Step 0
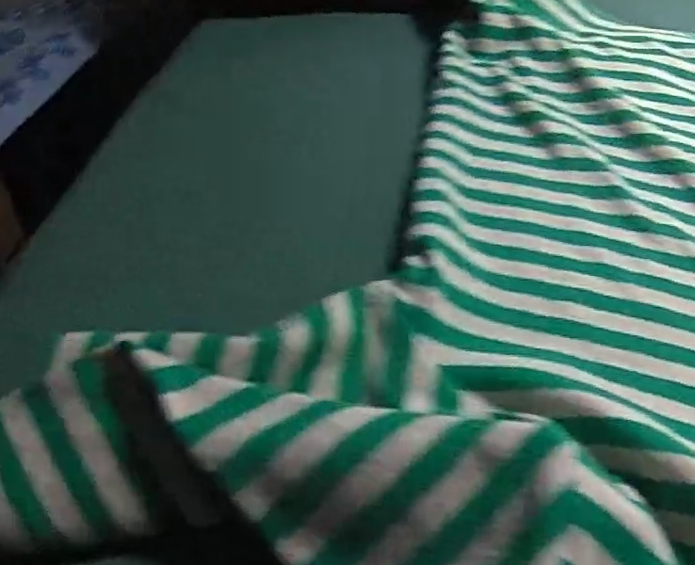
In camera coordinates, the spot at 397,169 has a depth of 35.5 cm.
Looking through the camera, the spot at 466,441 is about 19.3 cm away.
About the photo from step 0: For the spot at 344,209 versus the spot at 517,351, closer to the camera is the spot at 517,351.
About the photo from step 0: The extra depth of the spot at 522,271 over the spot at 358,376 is 4.6 cm.
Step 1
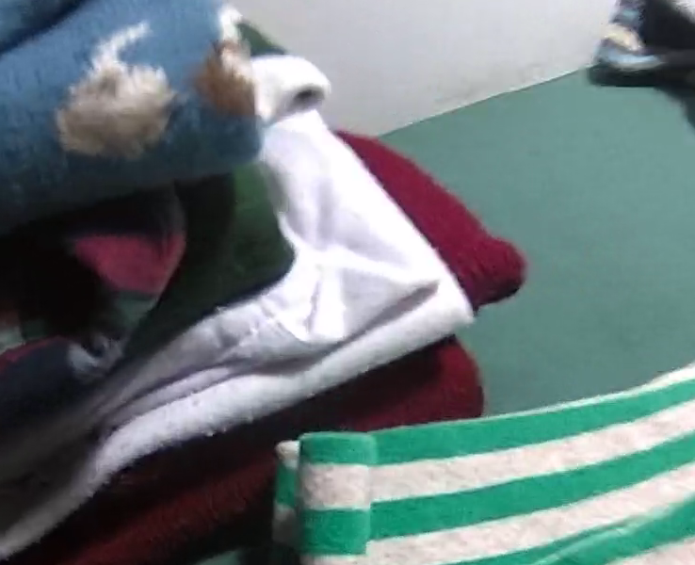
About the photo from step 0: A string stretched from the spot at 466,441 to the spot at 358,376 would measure 5.9 cm.
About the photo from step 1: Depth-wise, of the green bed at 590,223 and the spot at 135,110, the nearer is the spot at 135,110.
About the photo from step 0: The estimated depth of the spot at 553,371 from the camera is 24.0 cm.
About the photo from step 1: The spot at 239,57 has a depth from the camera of 14.3 cm.
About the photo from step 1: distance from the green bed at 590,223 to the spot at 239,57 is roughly 17.2 cm
